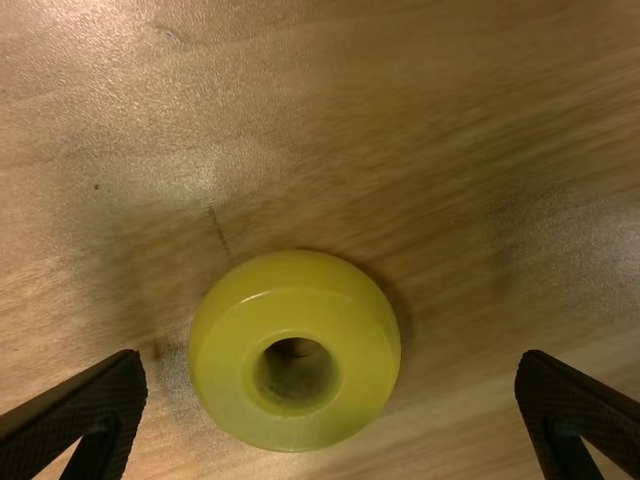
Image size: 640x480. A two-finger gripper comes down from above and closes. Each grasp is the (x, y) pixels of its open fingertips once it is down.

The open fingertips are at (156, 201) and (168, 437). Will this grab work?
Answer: No

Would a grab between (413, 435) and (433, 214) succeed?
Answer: No

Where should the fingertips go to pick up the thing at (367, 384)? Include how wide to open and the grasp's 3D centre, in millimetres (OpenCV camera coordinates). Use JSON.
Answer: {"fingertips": [[154, 341], [431, 327]], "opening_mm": 69, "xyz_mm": [-7, 24, 97]}

